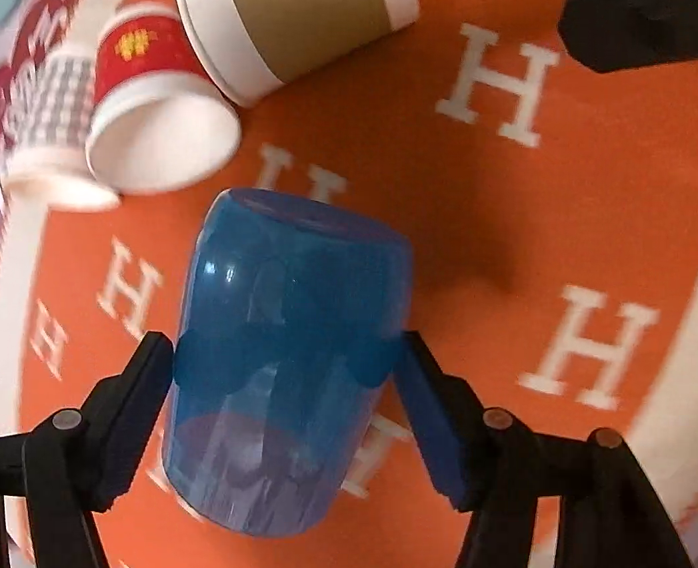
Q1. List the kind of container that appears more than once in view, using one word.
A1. Cups

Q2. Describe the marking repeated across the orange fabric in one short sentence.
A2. White letter H shapes are repeated across it.

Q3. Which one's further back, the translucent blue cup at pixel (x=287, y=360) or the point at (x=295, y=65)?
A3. the point at (x=295, y=65)

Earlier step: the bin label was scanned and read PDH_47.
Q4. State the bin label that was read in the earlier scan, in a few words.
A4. The label was PDH_47.

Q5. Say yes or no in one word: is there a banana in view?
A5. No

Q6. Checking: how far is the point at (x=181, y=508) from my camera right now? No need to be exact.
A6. 22 centimetres

